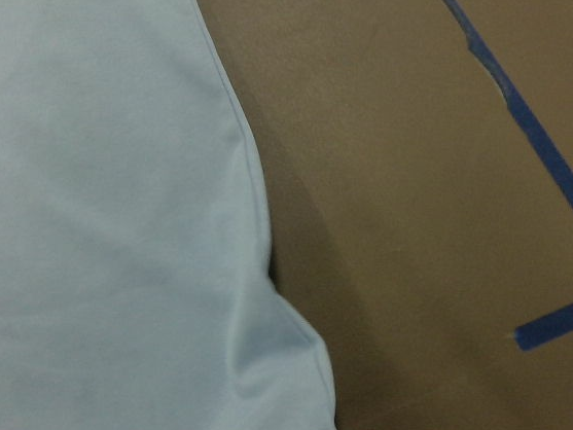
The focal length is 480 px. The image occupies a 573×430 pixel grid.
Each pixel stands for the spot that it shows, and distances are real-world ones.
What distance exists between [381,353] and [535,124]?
5.48 inches

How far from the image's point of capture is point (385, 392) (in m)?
0.20

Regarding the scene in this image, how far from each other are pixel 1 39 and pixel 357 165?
228mm

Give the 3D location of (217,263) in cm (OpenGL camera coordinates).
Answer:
(-3.3, -2.3, -22.6)

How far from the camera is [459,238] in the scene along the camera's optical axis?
0.728ft

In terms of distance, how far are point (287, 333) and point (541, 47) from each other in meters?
0.20

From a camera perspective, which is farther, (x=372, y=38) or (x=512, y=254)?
(x=372, y=38)

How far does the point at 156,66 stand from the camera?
10.63 inches

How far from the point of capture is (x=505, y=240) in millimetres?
220

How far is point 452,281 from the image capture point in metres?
0.22

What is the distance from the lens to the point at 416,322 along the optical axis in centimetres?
21.1

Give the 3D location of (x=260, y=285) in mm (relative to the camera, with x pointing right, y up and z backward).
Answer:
(-12, -32, -220)

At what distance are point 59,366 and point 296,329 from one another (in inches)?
4.30

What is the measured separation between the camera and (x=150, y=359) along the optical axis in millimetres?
215

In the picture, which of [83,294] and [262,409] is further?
[83,294]

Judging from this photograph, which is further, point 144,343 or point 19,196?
point 19,196

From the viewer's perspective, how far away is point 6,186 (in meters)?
0.25

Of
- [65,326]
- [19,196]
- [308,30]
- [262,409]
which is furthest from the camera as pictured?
[308,30]

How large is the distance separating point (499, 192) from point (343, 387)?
0.386ft

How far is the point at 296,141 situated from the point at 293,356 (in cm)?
10.7

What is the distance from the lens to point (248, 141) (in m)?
0.25

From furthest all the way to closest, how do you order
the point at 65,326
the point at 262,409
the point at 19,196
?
the point at 19,196, the point at 65,326, the point at 262,409

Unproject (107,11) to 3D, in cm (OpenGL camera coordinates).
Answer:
(-10.8, 12.3, -28.8)
